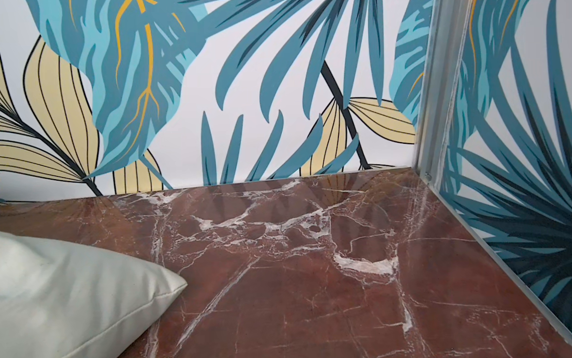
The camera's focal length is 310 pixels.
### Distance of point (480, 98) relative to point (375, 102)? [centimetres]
14.3

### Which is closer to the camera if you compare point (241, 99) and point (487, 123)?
point (487, 123)

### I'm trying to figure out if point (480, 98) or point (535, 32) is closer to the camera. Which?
point (535, 32)

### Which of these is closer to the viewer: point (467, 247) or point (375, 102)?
point (467, 247)

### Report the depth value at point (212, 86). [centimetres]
46.6

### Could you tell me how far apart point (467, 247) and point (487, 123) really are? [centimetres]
16.0

